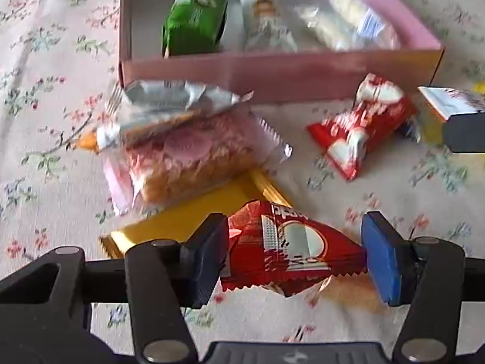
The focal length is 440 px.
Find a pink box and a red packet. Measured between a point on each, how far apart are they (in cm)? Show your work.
Pink box: at (305, 75), depth ≈ 31.0 cm
Red packet: at (348, 136), depth ≈ 28.2 cm
Difference across the image ≈ 5.0 cm
Depth difference = 31.0 - 28.2 = 2.8 cm
Straight-line distance = sqrt(difference across the image^2 + depth difference^2) = sqrt(5.0^2 + 2.8^2) = 5.7 cm
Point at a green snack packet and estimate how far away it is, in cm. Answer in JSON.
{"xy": [198, 12], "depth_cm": 30.2}
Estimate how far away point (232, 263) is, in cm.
13.0
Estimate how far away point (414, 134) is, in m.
0.307
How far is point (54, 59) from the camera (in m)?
0.324
